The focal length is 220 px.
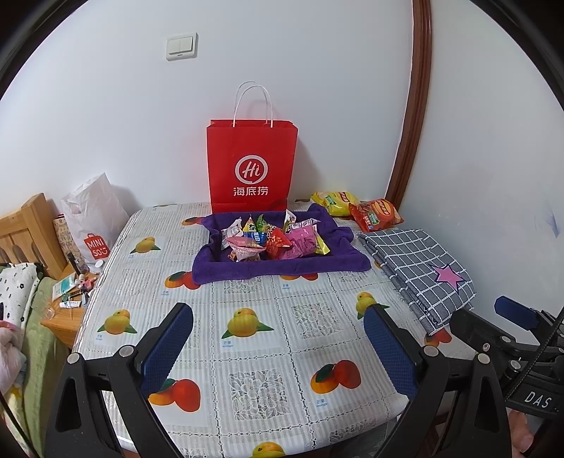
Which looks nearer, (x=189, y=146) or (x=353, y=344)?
(x=353, y=344)

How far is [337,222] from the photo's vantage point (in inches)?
26.40

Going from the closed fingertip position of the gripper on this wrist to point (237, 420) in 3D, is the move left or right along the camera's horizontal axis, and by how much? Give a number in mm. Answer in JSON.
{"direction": "left", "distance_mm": 55}

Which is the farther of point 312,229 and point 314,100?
point 314,100

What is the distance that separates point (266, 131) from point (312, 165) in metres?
0.269

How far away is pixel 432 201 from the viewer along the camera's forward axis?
2.074 ft

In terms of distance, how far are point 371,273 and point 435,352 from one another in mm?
449

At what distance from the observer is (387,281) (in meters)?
0.464

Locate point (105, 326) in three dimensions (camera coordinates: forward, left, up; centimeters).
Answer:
(29.0, 32.7, -15.4)

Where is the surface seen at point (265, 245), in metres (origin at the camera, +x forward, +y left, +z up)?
(0.487, 0.028, -0.001)

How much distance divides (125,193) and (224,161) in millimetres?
404

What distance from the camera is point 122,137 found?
487 mm

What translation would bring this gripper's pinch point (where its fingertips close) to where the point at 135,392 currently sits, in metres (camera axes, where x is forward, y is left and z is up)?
(-0.086, 0.045, -0.012)

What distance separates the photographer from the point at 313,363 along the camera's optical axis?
0.302m

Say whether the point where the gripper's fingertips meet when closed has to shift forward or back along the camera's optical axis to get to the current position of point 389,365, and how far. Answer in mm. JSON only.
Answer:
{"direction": "back", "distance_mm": 53}

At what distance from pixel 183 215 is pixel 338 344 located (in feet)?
1.836

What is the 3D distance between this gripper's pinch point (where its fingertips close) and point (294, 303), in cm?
28.3

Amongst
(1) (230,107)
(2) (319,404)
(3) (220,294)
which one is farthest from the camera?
(1) (230,107)

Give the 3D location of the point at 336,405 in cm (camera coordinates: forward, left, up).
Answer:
(24.4, -8.5, -23.4)

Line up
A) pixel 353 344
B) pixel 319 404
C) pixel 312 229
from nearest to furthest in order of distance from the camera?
pixel 319 404 < pixel 353 344 < pixel 312 229

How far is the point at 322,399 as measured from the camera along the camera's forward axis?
252 mm

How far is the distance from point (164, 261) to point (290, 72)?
626mm

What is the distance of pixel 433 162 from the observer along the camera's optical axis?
0.591m

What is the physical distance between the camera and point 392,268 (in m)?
0.467

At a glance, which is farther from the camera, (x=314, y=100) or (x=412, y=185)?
(x=412, y=185)

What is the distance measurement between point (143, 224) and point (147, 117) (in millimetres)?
331

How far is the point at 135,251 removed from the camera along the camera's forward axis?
469 mm
